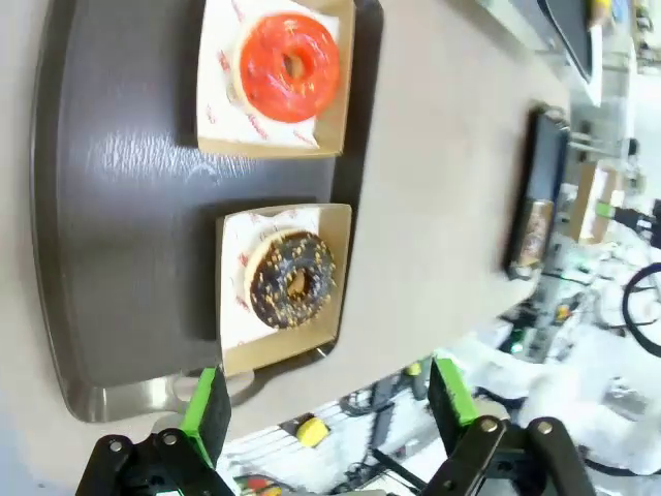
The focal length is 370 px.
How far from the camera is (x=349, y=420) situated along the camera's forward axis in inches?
30.85

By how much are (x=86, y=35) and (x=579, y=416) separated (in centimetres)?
101.3

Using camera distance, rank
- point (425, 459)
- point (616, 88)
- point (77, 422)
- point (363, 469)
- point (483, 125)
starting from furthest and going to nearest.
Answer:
point (616, 88)
point (425, 459)
point (363, 469)
point (483, 125)
point (77, 422)

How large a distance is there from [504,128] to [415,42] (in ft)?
0.918

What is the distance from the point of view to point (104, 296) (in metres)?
0.249

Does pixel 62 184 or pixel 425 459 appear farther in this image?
pixel 425 459

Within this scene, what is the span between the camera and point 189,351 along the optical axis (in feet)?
1.029

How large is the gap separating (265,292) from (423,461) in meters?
1.102

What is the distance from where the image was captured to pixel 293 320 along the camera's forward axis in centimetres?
33.0

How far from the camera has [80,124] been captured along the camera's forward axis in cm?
20.3

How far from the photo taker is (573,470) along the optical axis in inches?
2.70

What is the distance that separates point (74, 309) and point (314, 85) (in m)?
0.252

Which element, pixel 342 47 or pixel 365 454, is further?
pixel 365 454

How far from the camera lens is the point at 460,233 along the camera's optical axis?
567 mm

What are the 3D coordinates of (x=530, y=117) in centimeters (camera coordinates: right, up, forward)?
(40.1, 27.1, 64.1)

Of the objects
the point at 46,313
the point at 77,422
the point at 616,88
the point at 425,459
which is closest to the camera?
the point at 46,313

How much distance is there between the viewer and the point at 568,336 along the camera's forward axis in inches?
94.17

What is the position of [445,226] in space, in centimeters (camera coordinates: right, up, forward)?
(17.1, 3.8, 53.2)

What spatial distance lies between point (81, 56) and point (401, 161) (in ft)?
1.141

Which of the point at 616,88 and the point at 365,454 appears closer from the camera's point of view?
the point at 365,454

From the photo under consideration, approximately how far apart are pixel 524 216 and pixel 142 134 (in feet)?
2.274

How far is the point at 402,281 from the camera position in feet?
1.640

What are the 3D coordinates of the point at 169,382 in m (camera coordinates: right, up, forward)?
(-0.145, -0.118, 0.304)
